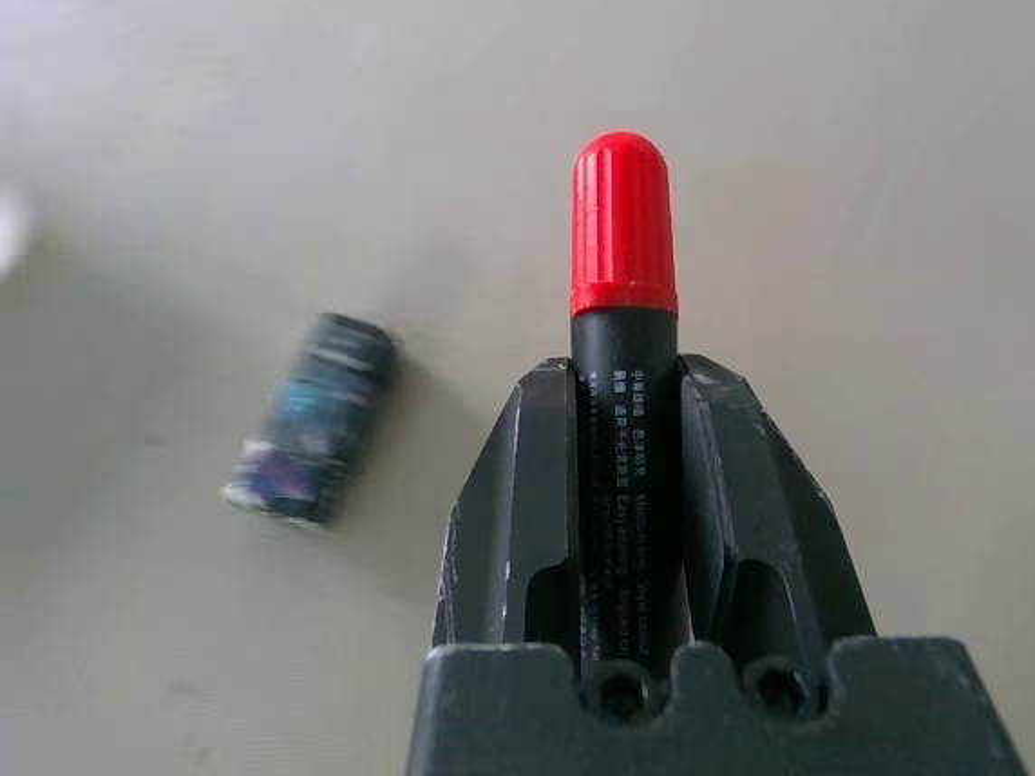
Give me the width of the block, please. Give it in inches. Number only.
0.8

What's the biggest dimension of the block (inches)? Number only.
1.6

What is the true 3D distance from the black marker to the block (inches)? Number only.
2.7

